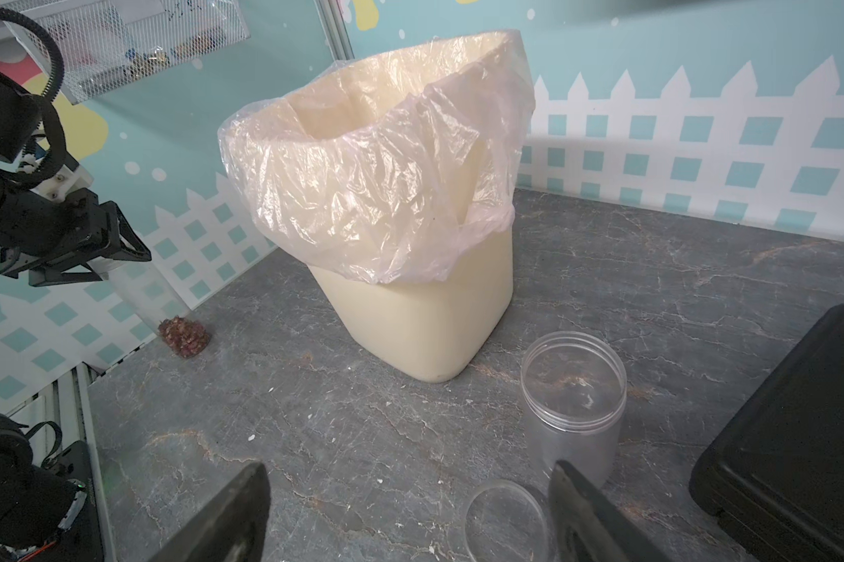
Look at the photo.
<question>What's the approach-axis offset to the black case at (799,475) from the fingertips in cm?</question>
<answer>7.2 cm</answer>
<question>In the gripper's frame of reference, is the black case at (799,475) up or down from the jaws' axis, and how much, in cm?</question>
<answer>8.7 cm down</answer>
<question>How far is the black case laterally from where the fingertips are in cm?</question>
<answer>22.4 cm right</answer>
